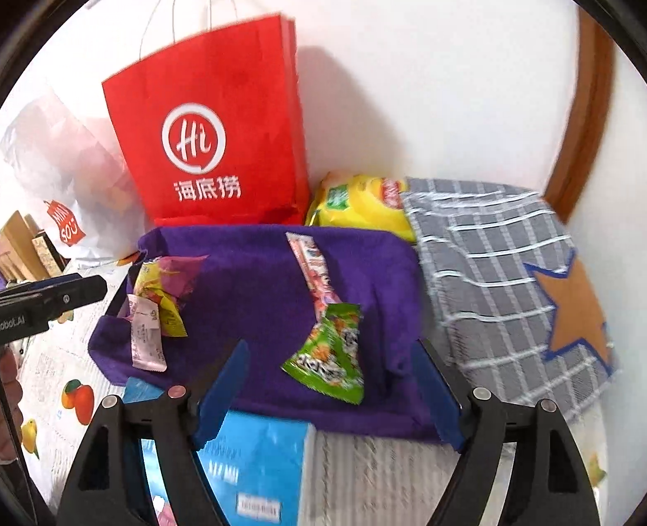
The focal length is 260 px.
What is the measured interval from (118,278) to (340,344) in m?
0.348

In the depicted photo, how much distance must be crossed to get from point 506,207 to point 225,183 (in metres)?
0.365

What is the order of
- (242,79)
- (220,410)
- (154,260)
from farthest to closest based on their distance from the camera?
(154,260), (242,79), (220,410)

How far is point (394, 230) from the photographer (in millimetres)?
299

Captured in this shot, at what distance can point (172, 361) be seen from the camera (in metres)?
0.212

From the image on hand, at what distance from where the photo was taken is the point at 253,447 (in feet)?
0.389

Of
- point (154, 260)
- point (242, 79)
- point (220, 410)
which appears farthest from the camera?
point (154, 260)

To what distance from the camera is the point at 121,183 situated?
27.8cm

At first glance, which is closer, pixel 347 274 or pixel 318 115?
pixel 347 274

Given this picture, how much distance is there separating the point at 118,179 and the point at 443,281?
1.443 feet

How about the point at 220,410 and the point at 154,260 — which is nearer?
the point at 220,410

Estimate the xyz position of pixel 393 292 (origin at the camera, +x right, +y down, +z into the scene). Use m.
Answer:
(0.067, 0.028, 0.236)

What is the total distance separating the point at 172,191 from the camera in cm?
27.6

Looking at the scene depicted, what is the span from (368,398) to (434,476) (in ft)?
0.307

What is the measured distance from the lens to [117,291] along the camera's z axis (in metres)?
0.235

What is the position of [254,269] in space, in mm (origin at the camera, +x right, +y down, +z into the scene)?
(-82, 7, 295)

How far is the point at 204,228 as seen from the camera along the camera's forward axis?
304mm

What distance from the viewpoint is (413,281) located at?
0.236m

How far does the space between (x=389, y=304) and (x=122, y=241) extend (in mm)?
387

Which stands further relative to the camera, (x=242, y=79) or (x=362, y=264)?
(x=362, y=264)

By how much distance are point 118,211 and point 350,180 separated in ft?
1.129

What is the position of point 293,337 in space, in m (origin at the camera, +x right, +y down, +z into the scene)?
(-0.029, 0.070, 0.233)

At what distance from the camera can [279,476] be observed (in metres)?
0.107
